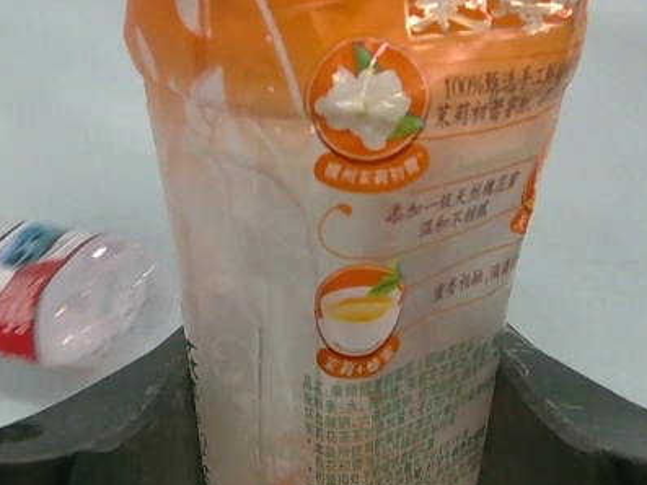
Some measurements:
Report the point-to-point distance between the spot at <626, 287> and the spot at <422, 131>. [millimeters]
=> 240
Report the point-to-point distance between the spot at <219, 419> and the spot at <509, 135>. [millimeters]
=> 61
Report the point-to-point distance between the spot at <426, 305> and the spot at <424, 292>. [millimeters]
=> 2
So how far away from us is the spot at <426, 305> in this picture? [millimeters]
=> 84
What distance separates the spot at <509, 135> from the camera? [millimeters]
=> 76
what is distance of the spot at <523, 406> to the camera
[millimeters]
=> 90
